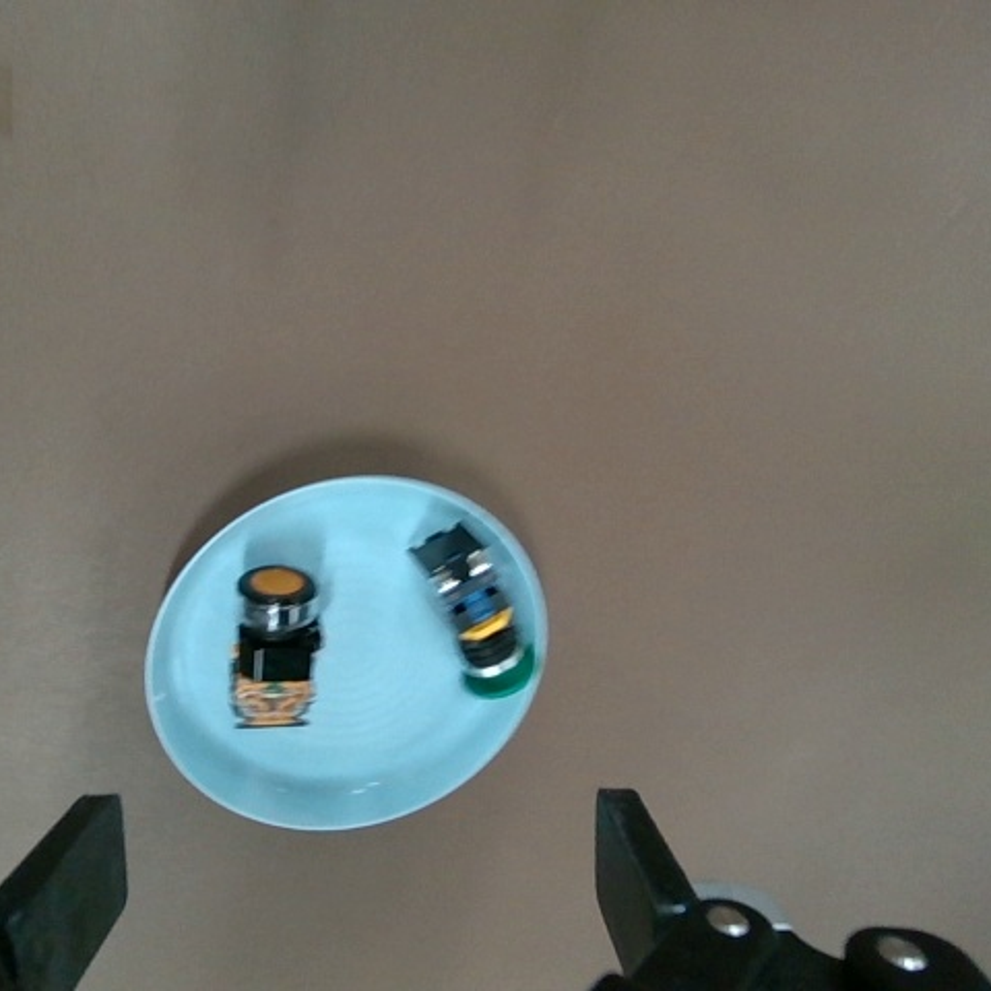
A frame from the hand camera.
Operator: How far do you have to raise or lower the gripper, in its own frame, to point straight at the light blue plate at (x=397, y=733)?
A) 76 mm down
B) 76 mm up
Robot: A)
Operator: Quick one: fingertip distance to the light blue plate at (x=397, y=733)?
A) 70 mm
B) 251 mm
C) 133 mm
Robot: B)
